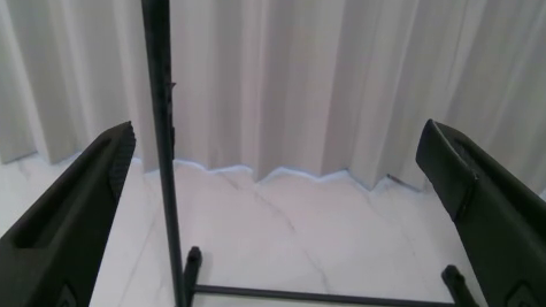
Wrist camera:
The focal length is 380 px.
please estimate depth for the spot at pixel column 464, row 299
(Unit: cm) Number only.
Answer: 100
Could you work out the distance between the spot at pixel column 253, row 130 and the spot at pixel column 262, row 133, in cm? Number only.
Answer: 4
Could you estimate how far the spot at pixel column 262, row 133 is from the camera, in cm? Number only.
Answer: 133
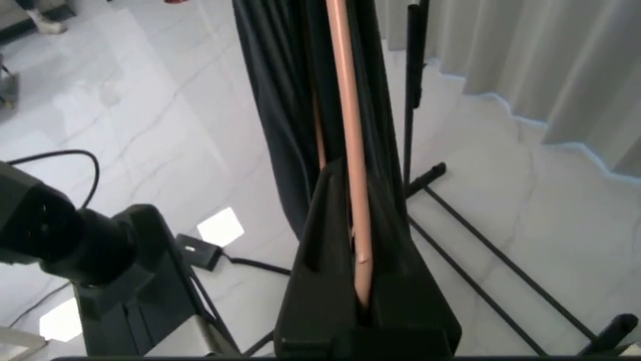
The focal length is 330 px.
please estimate depth for the spot at pixel column 168, row 169
(Unit: cm) Number only.
Answer: 159
Could you work out the distance between the spot at pixel column 109, row 32 and the spot at pixel column 546, row 63, in cm? Number only.
Answer: 305
Could you estimate how far the spot at pixel column 464, row 42 is from the camera, in cm? Number only.
Answer: 147
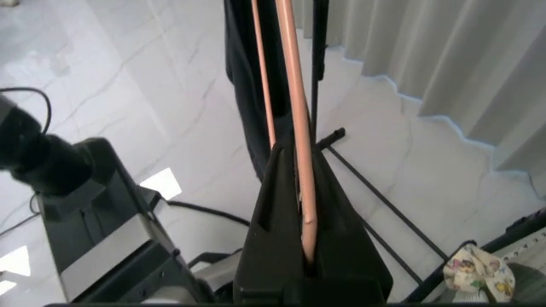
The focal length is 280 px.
please estimate depth for the spot at pixel column 207, row 145
(Unit: cm) Number only.
Answer: 145
Could you work out the distance between the spot at pixel column 345, row 70 and the spot at pixel column 147, row 21, in cm? Number only.
Answer: 168
Could you estimate how far the spot at pixel column 538, row 272 is from the camera, in cm? Number only.
Answer: 72
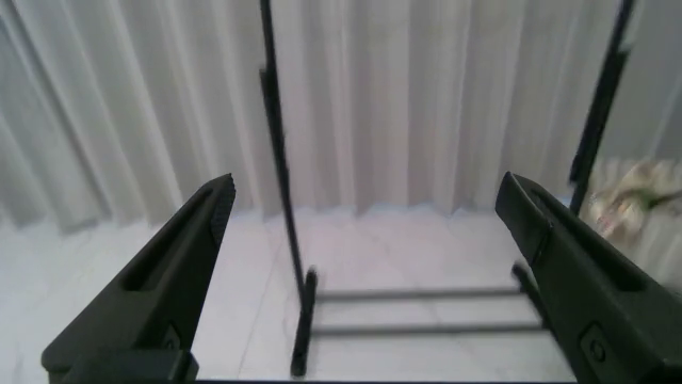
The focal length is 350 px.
please estimate depth for the spot at pixel column 57, row 259
(Unit: cm) Number only.
Answer: 141
Could you work out the distance between the spot at pixel column 348, row 191 and the spot at pixel column 658, row 172, in cm? Number only.
Answer: 108
Could you estimate how far the spot at pixel column 530, row 108 is from the camera, in cm? Number only.
Answer: 137
